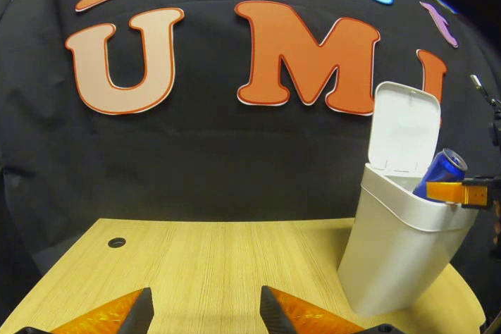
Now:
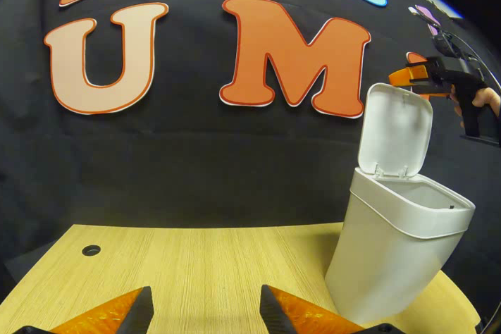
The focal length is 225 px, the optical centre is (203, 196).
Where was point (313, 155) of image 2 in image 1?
[329, 152]
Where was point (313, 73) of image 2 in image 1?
[325, 73]
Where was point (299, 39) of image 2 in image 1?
[310, 39]
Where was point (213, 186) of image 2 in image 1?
[234, 182]
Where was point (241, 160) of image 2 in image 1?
[259, 157]
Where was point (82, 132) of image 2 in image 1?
[108, 131]
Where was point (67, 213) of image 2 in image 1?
[94, 207]
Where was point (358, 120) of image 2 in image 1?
[370, 117]
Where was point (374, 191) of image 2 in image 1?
[383, 186]
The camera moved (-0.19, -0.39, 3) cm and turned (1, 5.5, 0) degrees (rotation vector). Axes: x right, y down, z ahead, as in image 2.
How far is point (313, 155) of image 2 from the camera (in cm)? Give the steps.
Same point in image 1: (329, 152)
Lens distortion: too large to triangulate
Depth ≈ 49.3 cm
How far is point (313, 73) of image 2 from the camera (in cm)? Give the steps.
Same point in image 1: (325, 73)
Lens distortion: too large to triangulate
Depth ≈ 38.7 cm
